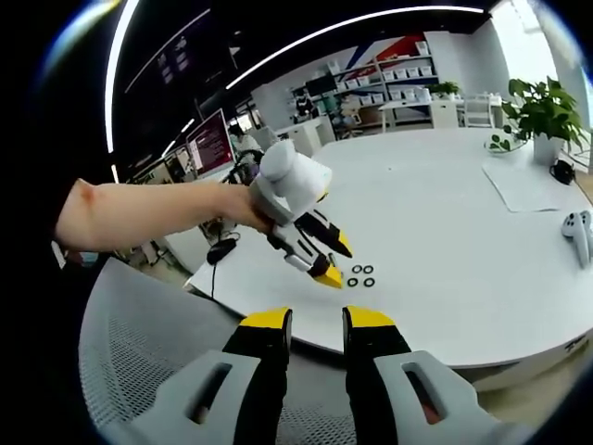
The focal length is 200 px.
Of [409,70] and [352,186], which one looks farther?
[409,70]

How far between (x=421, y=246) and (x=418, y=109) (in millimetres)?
5266

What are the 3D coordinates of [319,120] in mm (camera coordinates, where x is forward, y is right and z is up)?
(3778, 194, 2162)

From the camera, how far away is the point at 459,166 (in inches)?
19.00

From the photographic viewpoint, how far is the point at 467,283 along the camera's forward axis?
22.0cm

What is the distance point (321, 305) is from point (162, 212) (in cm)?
27.2

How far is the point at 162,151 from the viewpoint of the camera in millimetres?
4429

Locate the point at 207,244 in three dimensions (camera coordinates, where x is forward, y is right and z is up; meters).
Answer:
(2.023, -1.191, -0.256)

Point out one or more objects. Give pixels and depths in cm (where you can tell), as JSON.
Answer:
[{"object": "chair", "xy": [139, 362]}, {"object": "shelves", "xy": [408, 69], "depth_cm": 334.9}]

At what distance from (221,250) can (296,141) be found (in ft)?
11.686

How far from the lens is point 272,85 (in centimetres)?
492.2

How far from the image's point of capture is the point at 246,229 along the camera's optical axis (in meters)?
0.634

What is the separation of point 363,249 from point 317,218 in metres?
0.147

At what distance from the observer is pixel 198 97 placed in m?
3.613

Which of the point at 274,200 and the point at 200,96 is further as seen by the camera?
the point at 200,96

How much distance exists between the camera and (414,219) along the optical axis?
385 millimetres

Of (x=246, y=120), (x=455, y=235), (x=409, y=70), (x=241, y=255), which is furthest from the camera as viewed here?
(x=246, y=120)

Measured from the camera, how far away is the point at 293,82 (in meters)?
4.866
